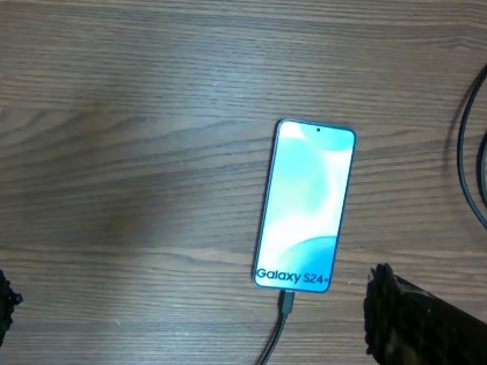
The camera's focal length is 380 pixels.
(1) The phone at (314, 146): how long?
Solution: 6.2in end to end.
